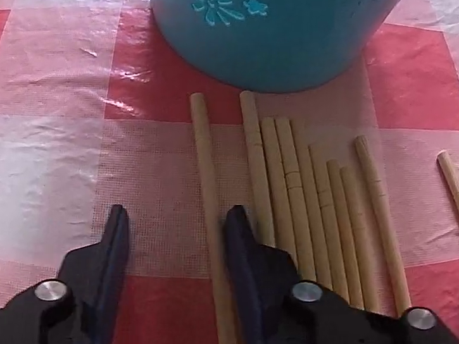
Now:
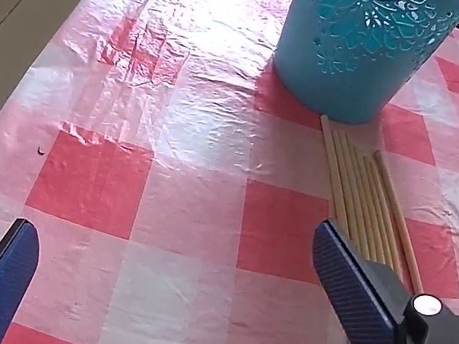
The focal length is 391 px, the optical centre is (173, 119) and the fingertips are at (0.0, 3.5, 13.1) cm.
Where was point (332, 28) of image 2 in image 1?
out of view
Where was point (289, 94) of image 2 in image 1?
[182, 65]
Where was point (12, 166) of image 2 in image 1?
out of view
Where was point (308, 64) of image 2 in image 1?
[183, 12]
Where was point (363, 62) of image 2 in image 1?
out of view
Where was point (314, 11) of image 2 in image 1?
out of view
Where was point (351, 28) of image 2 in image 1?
out of view
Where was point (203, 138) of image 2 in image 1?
[15, 204]
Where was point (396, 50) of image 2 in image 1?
out of view
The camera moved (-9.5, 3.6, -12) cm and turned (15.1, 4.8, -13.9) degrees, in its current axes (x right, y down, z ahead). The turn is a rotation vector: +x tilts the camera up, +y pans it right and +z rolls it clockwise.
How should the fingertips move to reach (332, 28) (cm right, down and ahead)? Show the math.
In image 1: out of view, so can't triangulate
Depth by eye: about 22.9 cm
Right of the camera: about 10.0 cm
Down from the camera: about -5.8 cm
Offset = (right, down, depth) - fingertips = (10.0, -5.8, 22.9) - (0.0, 3.5, 13.1) = (10.0, -9.3, 9.8) cm
Would closing now pinch that exact spot? no
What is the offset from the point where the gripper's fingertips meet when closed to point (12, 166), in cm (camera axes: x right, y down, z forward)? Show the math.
In image 1: out of view, so can't triangulate
Depth by eye: about 19.0 cm
Right of the camera: about -8.3 cm
Down from the camera: about 2.5 cm
Offset = (right, down, depth) - fingertips = (-8.3, 2.5, 19.0) - (0.0, 3.5, 13.1) = (-8.3, -1.0, 5.9) cm
Would closing now pinch that exact spot? no
